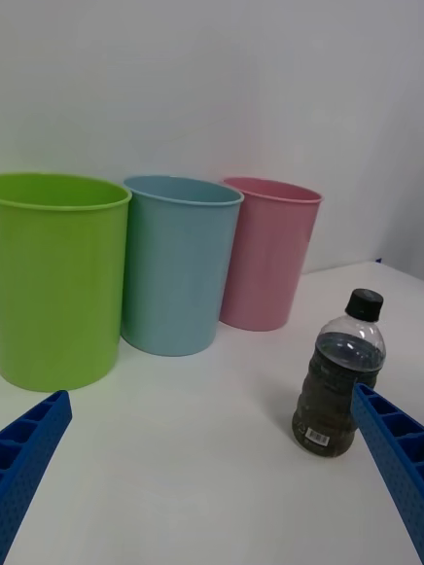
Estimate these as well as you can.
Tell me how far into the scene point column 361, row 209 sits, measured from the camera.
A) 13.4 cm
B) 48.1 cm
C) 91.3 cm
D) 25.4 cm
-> C)
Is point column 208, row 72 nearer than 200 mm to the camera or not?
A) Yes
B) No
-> B)
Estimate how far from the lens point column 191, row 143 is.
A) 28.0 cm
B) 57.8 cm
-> B)
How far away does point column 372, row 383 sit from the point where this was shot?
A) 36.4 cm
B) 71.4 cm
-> A)
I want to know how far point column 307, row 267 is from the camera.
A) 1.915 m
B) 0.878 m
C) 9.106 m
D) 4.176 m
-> B)
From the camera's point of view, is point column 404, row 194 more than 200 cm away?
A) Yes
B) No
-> B)
